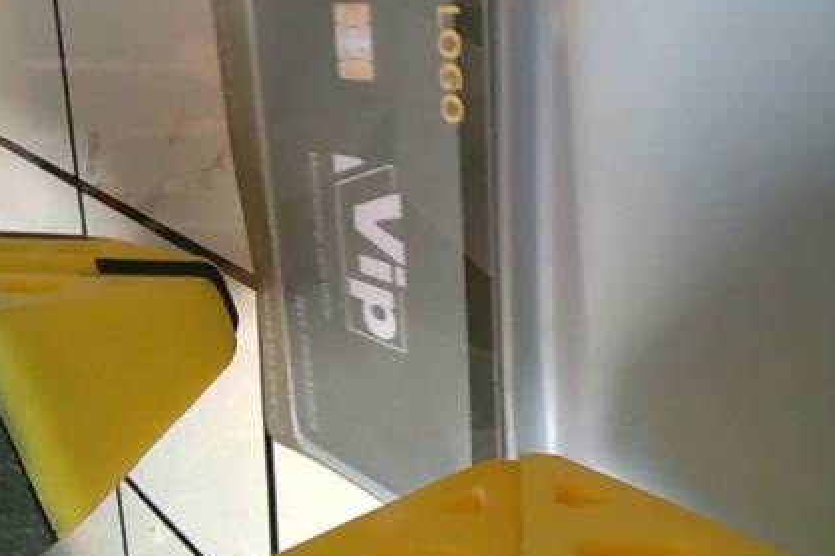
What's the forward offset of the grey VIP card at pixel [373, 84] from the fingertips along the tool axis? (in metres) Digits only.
0.045
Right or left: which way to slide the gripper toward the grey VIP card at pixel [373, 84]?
left
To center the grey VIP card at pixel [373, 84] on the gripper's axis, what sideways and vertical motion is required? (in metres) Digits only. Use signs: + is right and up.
(-0.022, 0.037)
